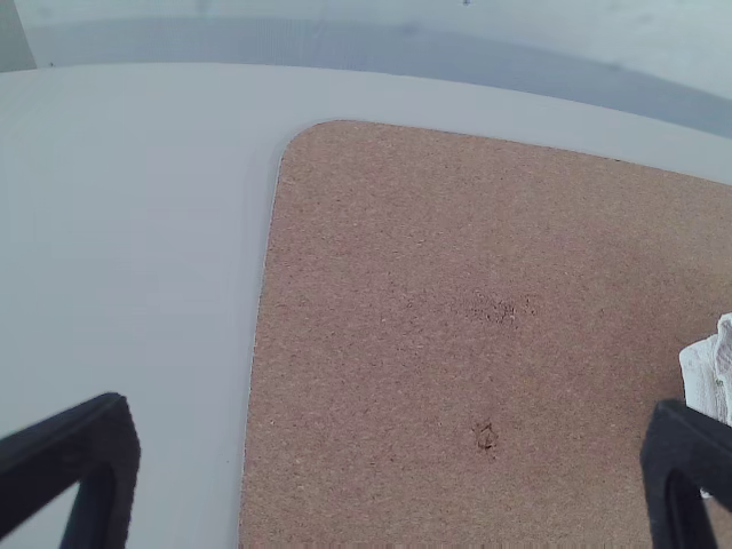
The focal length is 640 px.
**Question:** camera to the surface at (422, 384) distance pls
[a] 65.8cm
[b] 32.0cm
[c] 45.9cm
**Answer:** [b] 32.0cm

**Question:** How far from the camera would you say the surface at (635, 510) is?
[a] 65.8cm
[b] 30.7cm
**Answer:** [b] 30.7cm

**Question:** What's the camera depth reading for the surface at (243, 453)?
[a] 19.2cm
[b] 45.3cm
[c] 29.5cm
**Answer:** [c] 29.5cm

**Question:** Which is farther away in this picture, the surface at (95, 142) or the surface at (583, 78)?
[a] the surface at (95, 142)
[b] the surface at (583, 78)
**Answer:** [b] the surface at (583, 78)

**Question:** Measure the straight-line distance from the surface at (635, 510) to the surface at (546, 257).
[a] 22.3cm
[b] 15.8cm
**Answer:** [b] 15.8cm

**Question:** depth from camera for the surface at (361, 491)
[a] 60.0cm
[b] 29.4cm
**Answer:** [b] 29.4cm

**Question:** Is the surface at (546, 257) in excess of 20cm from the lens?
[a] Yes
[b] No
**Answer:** [a] Yes

